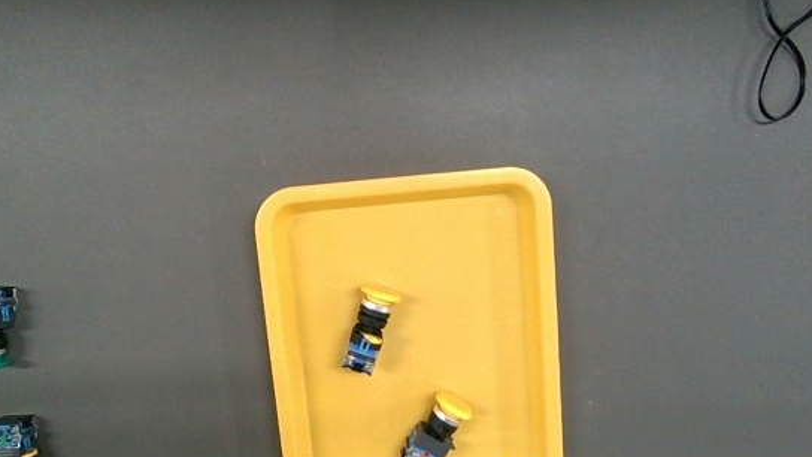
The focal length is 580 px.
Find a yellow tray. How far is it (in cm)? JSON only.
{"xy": [457, 241], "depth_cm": 54.5}
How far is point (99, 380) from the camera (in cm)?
57.7
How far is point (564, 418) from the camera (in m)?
0.569
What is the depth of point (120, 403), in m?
0.580
